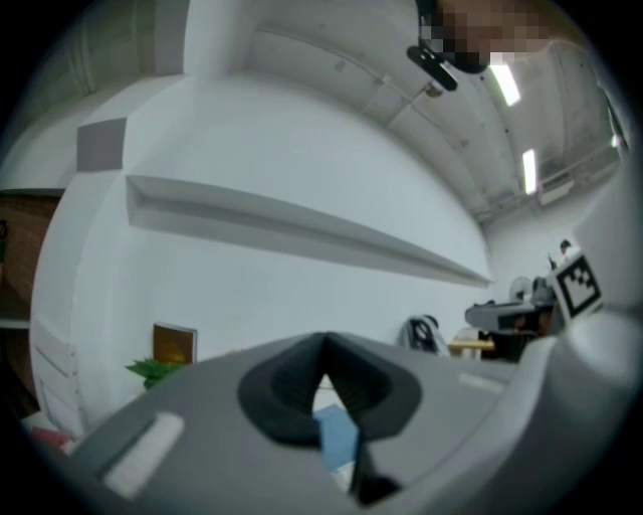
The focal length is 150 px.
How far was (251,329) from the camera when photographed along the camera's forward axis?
0.51 meters

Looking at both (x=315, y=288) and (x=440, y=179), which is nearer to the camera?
(x=315, y=288)

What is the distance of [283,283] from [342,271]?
0.975ft

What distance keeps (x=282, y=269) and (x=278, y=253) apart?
6.8 centimetres

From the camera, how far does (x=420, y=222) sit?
980mm

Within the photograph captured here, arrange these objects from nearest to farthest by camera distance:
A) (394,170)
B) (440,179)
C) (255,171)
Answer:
1. (255,171)
2. (394,170)
3. (440,179)

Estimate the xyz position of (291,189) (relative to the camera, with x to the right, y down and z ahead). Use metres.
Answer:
(-0.121, -0.272, 0.569)

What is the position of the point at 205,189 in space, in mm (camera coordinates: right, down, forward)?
(-429, -250, 448)

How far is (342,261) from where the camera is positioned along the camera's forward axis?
0.77 meters

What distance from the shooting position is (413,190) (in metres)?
1.11

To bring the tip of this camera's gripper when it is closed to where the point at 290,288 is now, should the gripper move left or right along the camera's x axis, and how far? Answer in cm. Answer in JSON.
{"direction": "left", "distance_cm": 14.0}

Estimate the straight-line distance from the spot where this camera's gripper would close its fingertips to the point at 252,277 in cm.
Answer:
54.0

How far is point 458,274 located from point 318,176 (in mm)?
1953

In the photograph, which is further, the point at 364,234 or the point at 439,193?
the point at 439,193

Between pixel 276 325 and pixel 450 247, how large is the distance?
1.55m

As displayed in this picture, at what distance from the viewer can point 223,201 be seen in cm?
52.6

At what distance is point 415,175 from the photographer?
1.28m

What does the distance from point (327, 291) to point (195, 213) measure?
678 millimetres

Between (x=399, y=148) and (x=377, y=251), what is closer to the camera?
(x=377, y=251)

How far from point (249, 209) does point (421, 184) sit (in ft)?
5.13

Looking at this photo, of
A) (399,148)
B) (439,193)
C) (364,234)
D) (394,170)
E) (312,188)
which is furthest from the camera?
(439,193)

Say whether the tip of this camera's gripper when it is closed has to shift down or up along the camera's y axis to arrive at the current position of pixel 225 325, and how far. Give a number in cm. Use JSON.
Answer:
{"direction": "down", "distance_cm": 19.7}

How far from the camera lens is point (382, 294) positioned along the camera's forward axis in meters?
0.83

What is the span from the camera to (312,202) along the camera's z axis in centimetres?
59.5

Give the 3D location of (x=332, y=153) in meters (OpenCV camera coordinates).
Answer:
(0.056, -0.596, 0.765)

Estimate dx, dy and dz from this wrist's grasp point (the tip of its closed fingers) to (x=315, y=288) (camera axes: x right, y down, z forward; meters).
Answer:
(-0.036, 0.084, 0.560)

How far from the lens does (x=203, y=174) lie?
0.43 m
